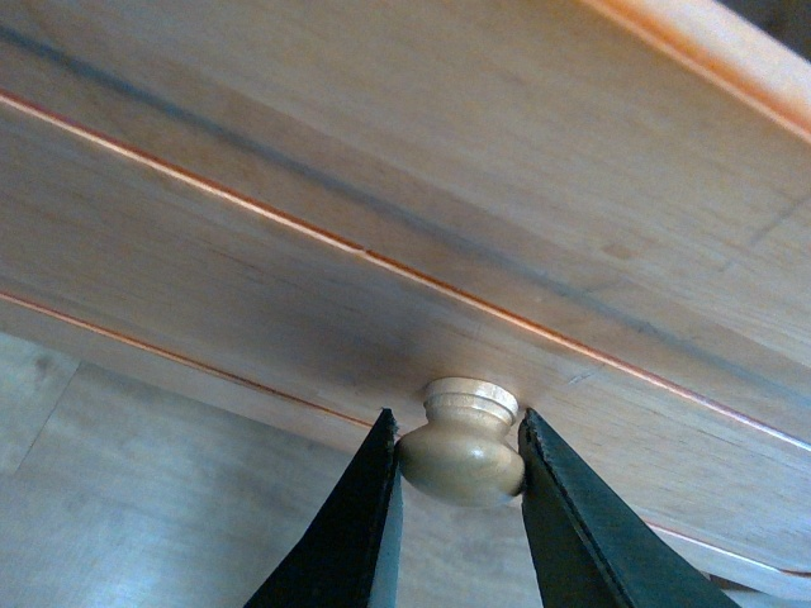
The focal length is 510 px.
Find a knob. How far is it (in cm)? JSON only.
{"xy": [458, 459], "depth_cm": 8.2}
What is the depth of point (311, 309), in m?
0.078
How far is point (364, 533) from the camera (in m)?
0.066
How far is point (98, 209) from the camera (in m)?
0.068
